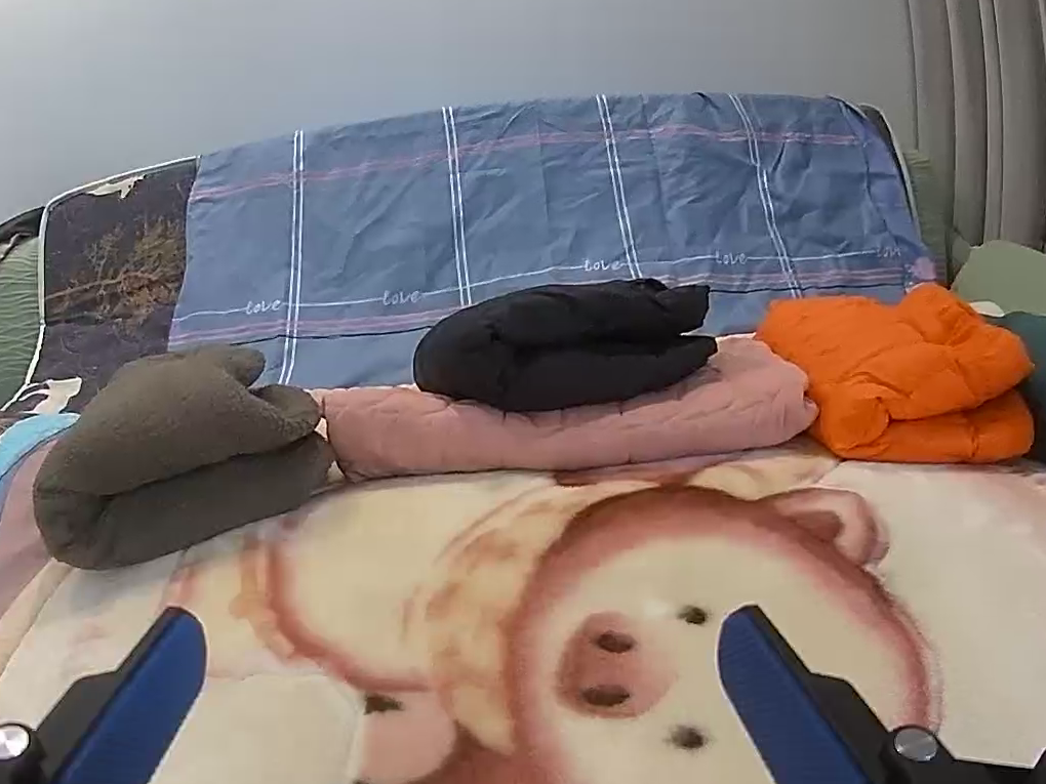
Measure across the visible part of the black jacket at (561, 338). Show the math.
Real size ≈ 10.5 cm
Edges: (558, 285), (567, 408)
Size in pixels = √((567 - 558)² + (408 - 285)²) = 123 px
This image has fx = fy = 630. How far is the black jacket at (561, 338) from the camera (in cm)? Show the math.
Depth = focal length × real size / size in pixels = 630 × 10.5 / 123 = 53.8 cm
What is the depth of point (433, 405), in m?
0.535
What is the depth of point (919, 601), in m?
0.331
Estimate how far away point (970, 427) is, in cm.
39.6
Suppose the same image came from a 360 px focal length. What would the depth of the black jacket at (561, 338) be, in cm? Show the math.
Depth = focal length × real size / size in pixels = 360 × 10.5 / 123 = 30.7 cm
